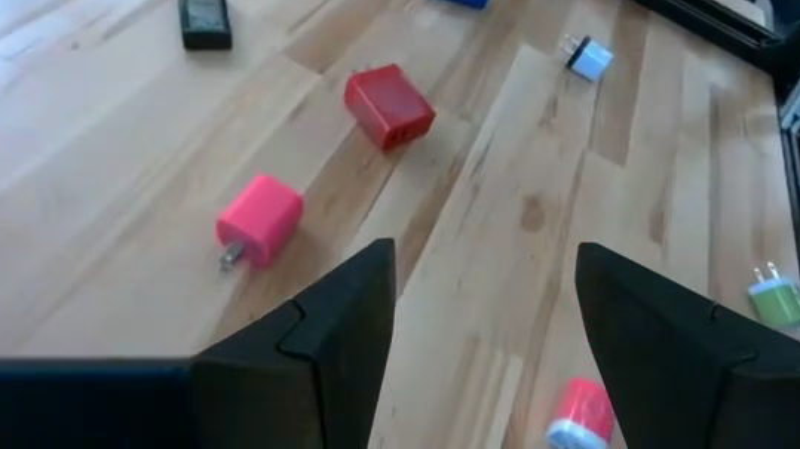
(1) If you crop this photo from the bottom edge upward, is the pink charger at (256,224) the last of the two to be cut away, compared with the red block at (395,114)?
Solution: No
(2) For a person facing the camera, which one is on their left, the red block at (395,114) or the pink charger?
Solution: The red block
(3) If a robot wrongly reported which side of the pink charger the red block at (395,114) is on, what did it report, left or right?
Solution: Left
